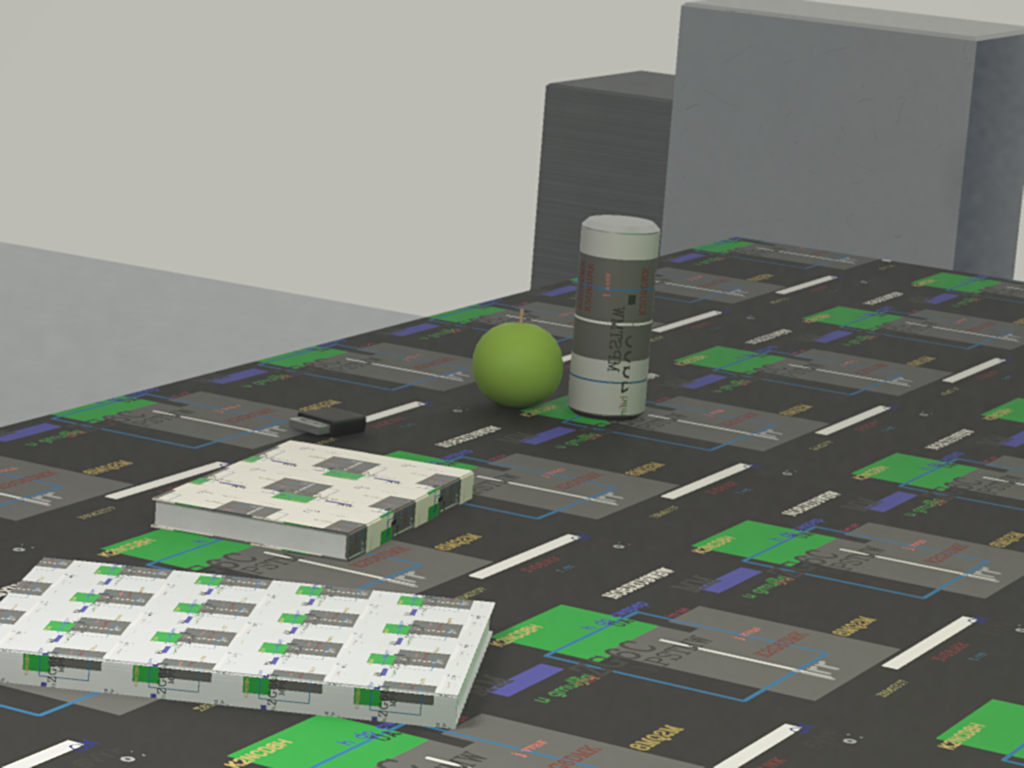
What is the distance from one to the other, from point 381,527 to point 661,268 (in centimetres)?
102.4

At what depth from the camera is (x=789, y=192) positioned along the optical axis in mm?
3294

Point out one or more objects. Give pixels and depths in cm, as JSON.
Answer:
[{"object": "plug", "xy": [329, 422], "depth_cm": 202.3}]

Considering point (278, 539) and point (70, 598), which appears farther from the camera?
point (278, 539)

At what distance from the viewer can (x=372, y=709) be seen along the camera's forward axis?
4.801ft

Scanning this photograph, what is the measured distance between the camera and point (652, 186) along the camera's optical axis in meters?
4.200

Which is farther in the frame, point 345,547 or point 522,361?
point 522,361

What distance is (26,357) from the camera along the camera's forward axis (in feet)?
20.500

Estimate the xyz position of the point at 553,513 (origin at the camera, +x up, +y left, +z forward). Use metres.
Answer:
(-0.077, -0.025, 1.874)

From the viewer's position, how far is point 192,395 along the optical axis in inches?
83.30

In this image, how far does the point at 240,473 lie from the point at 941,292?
3.461 ft

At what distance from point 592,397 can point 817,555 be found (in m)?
0.343

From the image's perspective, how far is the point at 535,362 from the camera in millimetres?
2125

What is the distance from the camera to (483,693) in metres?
1.518

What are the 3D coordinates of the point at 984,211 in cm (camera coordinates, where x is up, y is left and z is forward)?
(18.0, -49.3, 327.7)

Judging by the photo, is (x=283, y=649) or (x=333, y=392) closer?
(x=283, y=649)

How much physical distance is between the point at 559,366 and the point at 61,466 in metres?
0.395

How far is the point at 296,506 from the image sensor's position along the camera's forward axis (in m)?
1.777
